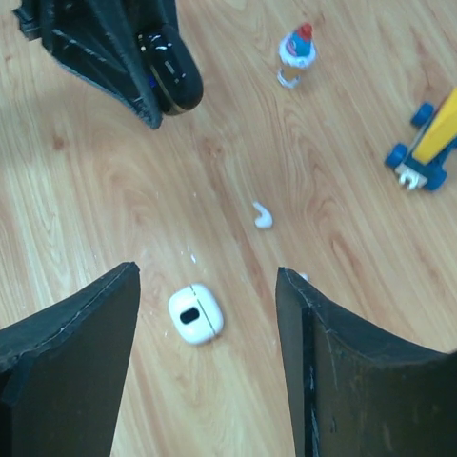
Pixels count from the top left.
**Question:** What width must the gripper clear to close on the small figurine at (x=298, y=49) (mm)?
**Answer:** about 39 millimetres

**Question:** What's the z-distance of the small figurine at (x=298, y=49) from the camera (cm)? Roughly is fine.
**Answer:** about 43 centimetres

